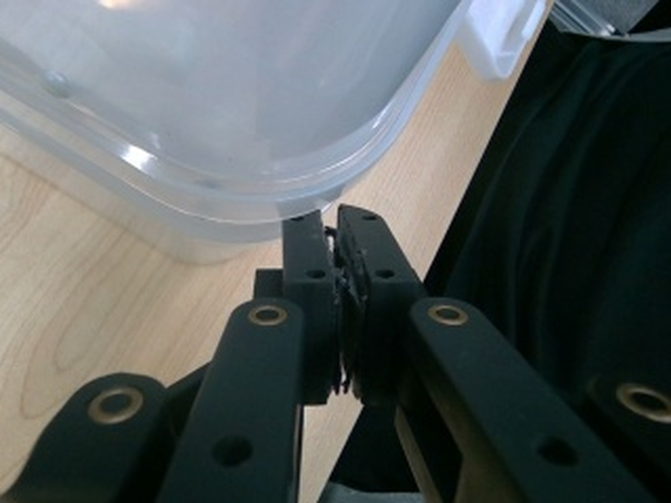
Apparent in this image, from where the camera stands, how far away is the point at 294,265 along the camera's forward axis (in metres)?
0.093

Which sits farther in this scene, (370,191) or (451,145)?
(451,145)

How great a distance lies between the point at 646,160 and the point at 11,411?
12.82 inches

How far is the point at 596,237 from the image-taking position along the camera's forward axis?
25.1cm

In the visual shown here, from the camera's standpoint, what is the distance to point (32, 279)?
0.589ft

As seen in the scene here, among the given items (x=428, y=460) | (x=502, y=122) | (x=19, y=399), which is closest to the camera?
(x=428, y=460)

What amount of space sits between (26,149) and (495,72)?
199 millimetres

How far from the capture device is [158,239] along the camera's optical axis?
19.9cm

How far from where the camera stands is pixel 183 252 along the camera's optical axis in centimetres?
20.2

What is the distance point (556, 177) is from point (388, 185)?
0.346ft

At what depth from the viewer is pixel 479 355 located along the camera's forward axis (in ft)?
0.226

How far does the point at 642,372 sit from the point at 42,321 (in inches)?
10.72

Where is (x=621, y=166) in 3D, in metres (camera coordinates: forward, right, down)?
(0.261, 0.155, -0.046)

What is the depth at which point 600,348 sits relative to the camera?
236 mm

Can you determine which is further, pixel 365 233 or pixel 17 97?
pixel 17 97

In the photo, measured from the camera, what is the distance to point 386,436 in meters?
0.306

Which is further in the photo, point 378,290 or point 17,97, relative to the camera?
point 17,97

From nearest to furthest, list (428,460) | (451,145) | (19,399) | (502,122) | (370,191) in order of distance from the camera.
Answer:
1. (428,460)
2. (19,399)
3. (370,191)
4. (451,145)
5. (502,122)

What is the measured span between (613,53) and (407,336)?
0.328 metres

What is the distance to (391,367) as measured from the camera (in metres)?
0.089

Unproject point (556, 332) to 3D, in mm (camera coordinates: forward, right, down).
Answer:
(249, 115, 42)

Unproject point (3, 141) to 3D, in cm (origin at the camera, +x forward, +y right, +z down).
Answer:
(18.2, -14.2, -4.7)

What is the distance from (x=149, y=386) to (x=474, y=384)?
4.5 centimetres
